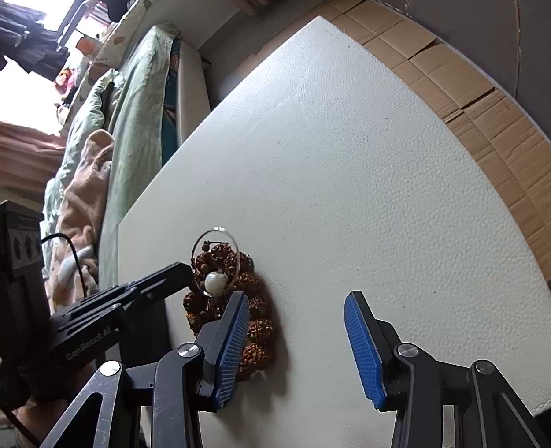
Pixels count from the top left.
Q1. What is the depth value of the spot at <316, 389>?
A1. ~142 millimetres

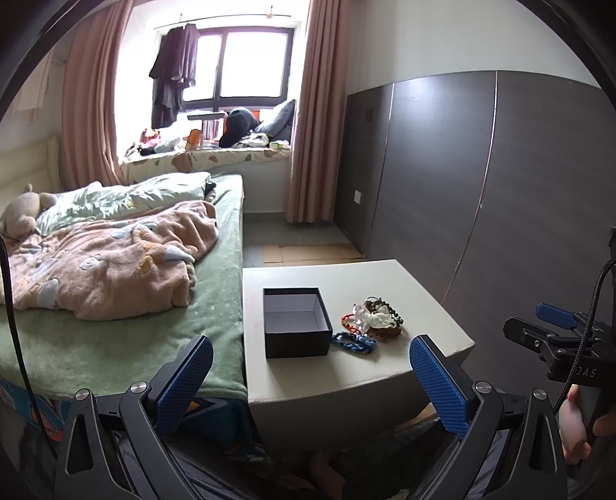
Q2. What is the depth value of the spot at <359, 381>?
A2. ~330 millimetres

